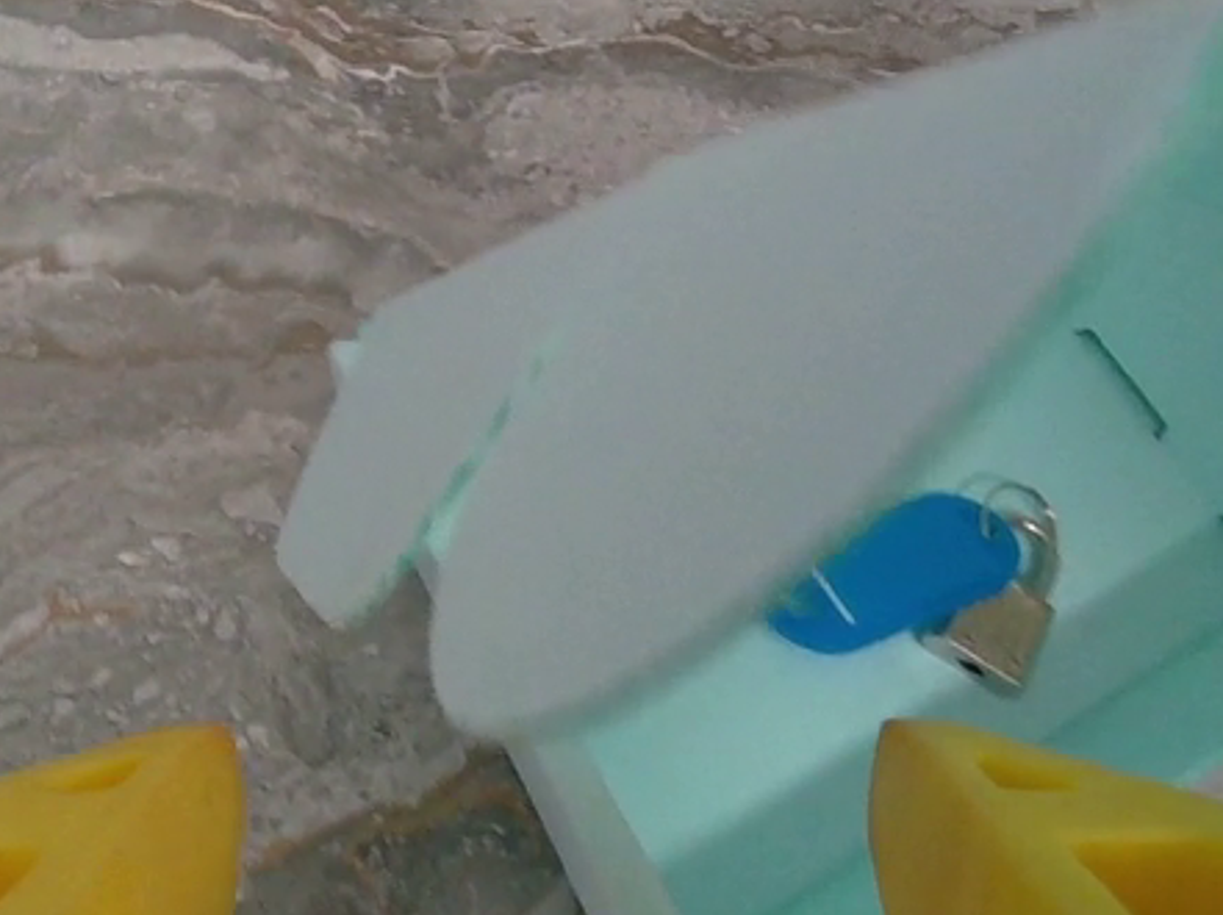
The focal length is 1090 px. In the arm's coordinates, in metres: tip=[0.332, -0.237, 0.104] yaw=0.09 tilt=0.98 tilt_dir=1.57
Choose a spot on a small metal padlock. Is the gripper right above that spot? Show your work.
Small metal padlock: at (996, 630)
Spot straight below the gripper: (480, 884)
Gap right in the picture ~ 0.088 m
Gap up in the picture ~ 0.041 m
Picture right, in the arm's axes = (cos(yaw), sin(yaw)) = (cos(0.09), sin(0.09)) = (0.996, 0.090)
Picture up, in the arm's axes = (-sin(yaw), cos(yaw)) = (-0.090, 0.996)
Move = gap right * picture right + gap up * picture up = 0.088 * (0.996, 0.090) + 0.041 * (-0.090, 0.996) = (0.084, 0.049) m
Goal = tip + move = (0.332, -0.237) + (0.084, 0.049) = (0.416, -0.188) m
Length of the move = sqrt(0.084**2 + 0.049**2) = 0.097 m
Lined up (within 0.02 m)? 0.097 >= 0.02, so no
